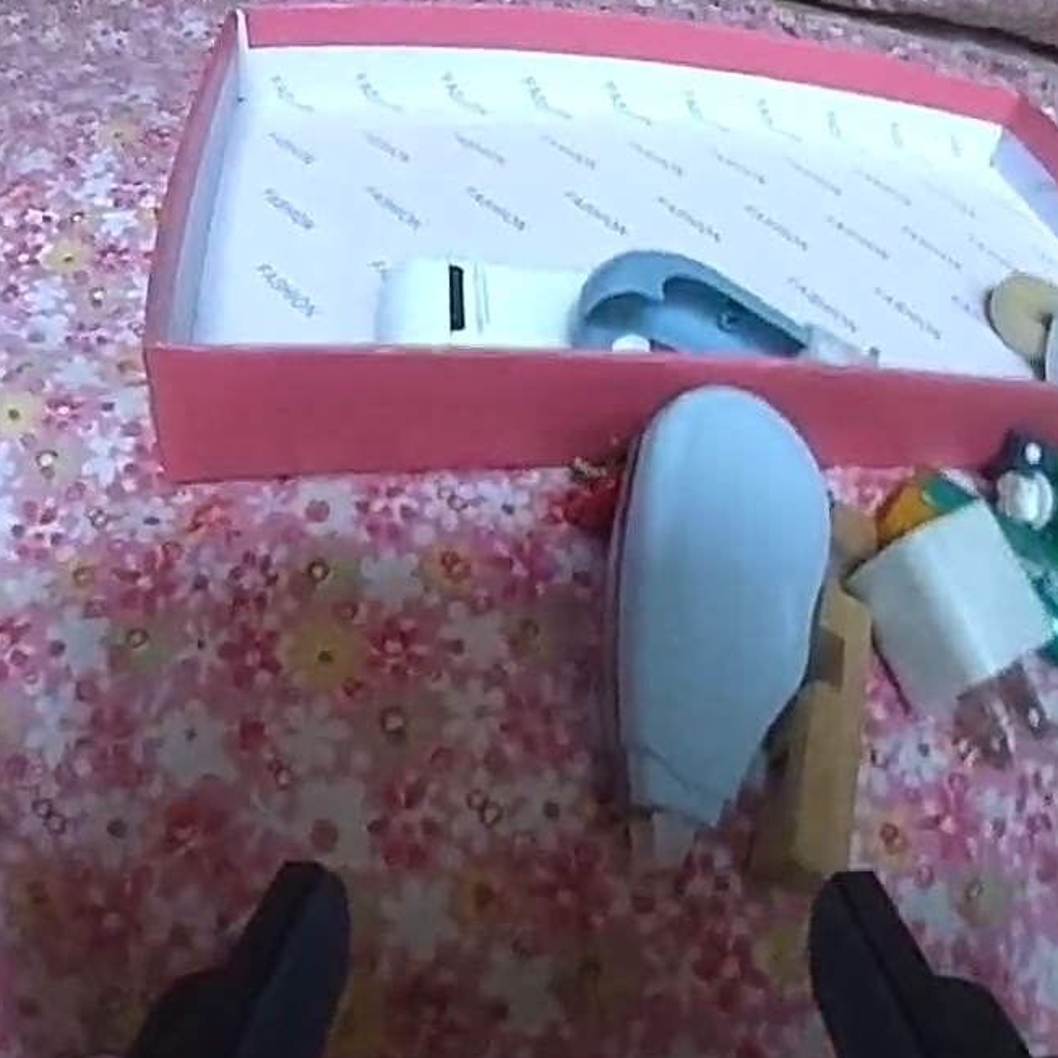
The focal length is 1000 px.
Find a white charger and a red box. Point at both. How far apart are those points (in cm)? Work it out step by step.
White charger: pixel (948, 610), depth ≈ 16.0 cm
Red box: pixel (453, 432), depth ≈ 18.0 cm
Difference across the image ≈ 9.2 cm
Depth difference = 18.0 − 16.0 = 2.0 cm
Total distance = √(difference across the image² + depth difference²) = √(9.2² + 2.0²) = 9.4 cm
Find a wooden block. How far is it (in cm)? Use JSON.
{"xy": [818, 756], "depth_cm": 15.5}
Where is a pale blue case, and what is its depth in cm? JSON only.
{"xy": [713, 610], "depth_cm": 15.5}
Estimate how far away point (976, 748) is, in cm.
17.3
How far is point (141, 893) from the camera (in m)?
0.133
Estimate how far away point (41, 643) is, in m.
0.153
